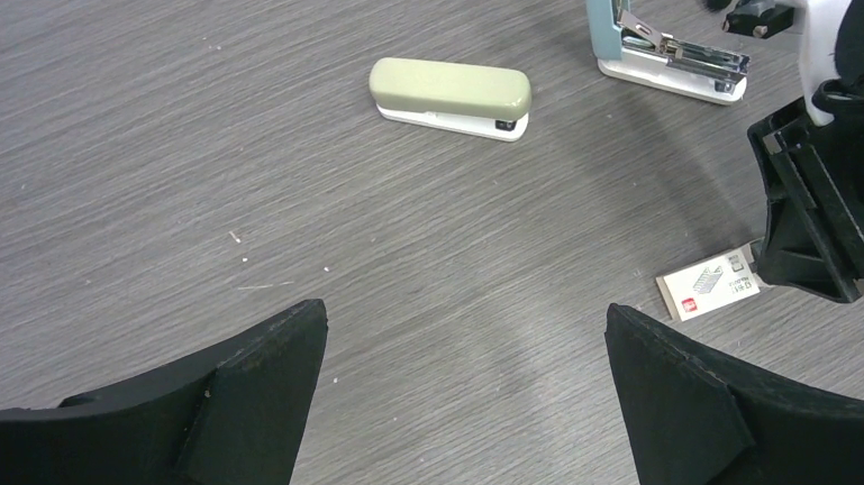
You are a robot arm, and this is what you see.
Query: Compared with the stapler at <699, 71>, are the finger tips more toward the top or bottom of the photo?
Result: bottom
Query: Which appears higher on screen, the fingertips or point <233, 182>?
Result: point <233, 182>
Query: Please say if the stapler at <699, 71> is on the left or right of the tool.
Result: right
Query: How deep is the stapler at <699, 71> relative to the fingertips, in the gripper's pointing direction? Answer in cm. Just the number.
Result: 22.9
